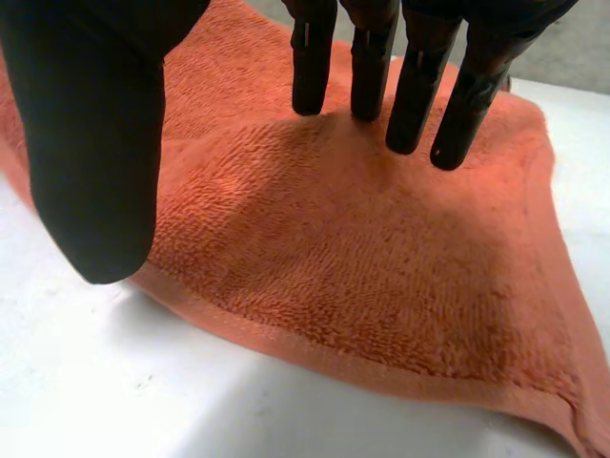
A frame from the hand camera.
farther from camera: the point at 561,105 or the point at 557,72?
The point at 557,72.
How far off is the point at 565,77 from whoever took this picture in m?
0.532 m.
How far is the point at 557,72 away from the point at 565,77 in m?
0.013 m.
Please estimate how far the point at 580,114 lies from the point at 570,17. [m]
0.215 m.
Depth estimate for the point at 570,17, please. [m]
0.503 m.
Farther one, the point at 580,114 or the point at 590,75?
The point at 590,75.
